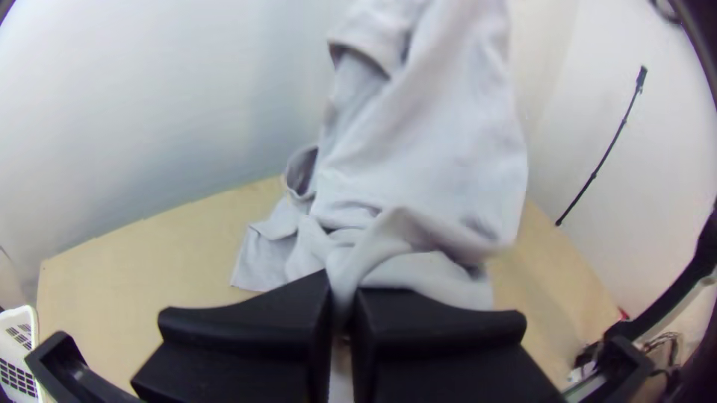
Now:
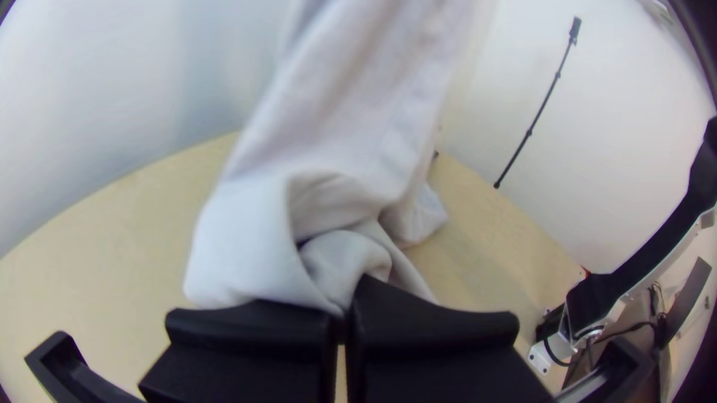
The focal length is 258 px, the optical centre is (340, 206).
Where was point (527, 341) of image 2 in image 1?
[568, 366]
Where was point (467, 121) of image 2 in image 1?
[538, 156]
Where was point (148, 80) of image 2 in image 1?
[271, 96]
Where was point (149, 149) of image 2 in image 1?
[263, 159]
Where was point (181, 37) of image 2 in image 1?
[307, 61]
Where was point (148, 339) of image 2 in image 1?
hidden
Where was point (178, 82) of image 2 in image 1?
[300, 102]
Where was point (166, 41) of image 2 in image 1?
[293, 62]
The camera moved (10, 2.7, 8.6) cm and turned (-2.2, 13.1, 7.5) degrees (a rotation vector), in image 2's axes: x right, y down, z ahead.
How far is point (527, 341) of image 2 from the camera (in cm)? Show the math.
In image 1: (568, 366)
Lens distortion: too large to triangulate
Depth ~ 26.5 cm
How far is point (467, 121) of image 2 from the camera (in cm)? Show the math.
In image 1: (538, 156)
Lens distortion: too large to triangulate
Depth ~ 164.3 cm
